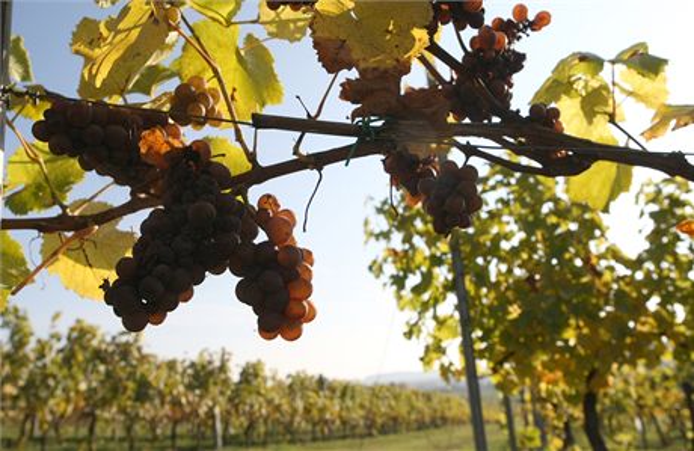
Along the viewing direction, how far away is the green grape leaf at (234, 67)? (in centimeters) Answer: The depth is 68.6 centimeters.
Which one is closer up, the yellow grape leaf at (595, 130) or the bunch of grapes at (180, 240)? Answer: The bunch of grapes, it seems.
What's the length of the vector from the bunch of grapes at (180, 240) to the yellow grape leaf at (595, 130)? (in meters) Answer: About 0.396 meters apart.
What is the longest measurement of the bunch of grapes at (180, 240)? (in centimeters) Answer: Around 11.0 centimeters long.
